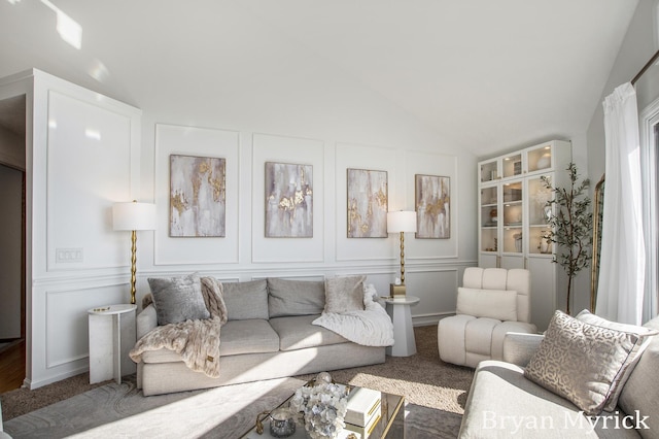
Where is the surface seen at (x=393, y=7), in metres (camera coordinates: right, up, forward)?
(0.59, 1.93, 3.46)

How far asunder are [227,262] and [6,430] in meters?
2.21

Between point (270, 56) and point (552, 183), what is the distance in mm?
3448

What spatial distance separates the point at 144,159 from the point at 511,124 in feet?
13.7

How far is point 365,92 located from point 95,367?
13.4 feet

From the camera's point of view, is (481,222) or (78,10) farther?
(481,222)

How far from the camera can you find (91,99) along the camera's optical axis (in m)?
3.50

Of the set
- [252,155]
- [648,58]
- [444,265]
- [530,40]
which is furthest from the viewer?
[444,265]

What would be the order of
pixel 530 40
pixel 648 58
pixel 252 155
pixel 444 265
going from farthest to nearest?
pixel 444 265, pixel 252 155, pixel 530 40, pixel 648 58

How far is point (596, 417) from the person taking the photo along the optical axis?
1718mm

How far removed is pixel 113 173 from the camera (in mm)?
3688

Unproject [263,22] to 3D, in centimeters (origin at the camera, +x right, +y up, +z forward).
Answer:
(-72, 213, 410)

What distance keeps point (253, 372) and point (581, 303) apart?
3494mm

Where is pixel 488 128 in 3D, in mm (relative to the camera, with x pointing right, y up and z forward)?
(2010, 1152, 4797)

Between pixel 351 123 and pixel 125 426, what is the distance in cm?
385

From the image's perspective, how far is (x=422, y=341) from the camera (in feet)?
14.2

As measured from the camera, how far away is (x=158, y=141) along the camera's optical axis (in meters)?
4.00

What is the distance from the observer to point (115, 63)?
3.73 m

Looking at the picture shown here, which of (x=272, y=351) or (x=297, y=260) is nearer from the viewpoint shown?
(x=272, y=351)

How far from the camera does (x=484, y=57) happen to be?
12.0 feet

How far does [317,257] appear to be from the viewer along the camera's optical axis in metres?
4.61

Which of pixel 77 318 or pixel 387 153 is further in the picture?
pixel 387 153

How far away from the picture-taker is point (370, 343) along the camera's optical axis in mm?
3463
